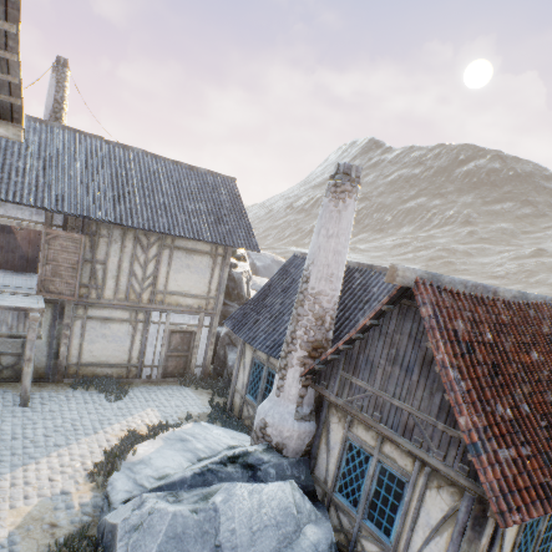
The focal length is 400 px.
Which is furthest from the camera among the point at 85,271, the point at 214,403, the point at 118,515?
the point at 214,403

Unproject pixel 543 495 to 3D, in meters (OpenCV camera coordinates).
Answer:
(4.00, 3.31, 5.96)

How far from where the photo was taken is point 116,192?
46.4ft

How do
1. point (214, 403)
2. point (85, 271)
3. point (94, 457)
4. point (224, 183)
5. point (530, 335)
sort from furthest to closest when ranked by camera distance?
point (224, 183) > point (214, 403) > point (85, 271) > point (94, 457) > point (530, 335)

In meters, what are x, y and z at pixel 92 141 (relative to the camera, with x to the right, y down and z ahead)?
(-6.99, -5.05, 15.24)

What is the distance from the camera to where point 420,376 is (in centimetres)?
694

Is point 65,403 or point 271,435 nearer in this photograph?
point 271,435

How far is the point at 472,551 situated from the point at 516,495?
124 centimetres

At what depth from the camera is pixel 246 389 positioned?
12895 millimetres

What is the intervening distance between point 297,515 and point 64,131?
14.9m

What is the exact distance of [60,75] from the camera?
17.3m

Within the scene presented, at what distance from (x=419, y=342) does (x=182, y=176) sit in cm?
1301

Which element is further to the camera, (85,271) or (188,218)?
(188,218)

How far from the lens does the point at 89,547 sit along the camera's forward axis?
6.59 metres

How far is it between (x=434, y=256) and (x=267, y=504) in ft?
231

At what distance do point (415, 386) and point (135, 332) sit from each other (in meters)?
10.8

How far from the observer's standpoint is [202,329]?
16.1 m

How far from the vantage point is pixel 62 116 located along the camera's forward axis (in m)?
17.6

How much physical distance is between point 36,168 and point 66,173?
885mm

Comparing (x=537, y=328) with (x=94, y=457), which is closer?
(x=537, y=328)

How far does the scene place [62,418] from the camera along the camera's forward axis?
11.0 m

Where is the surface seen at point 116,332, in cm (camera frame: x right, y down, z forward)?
(-590, 209, 1421)

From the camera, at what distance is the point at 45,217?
1244cm
